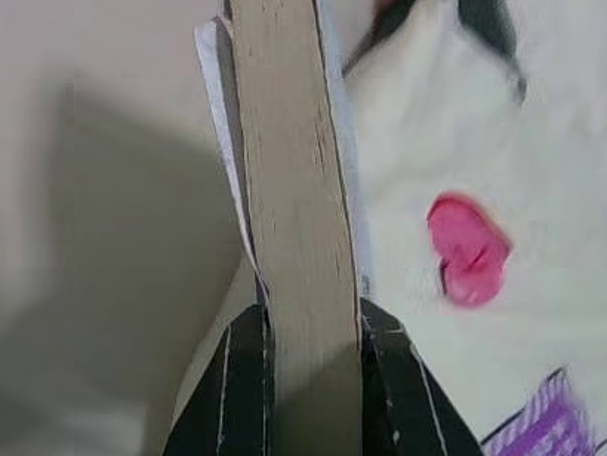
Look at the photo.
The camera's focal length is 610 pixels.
The camera sees pixel (82,48) at a depth of 33cm.
The estimated depth of pixel (45,74) from the camera is 32cm.
Between pixel (511,202) and pixel (353,336), the one more in the foreground is pixel (353,336).
Looking through the camera, pixel (317,117) is about 10cm away.
In this image, the depth of pixel (40,168) is roughly 30cm.
The 3D distance between pixel (353,336) and pixel (40,168) comes to 27cm.
The range from the camera to pixel (530,351) is 39cm.
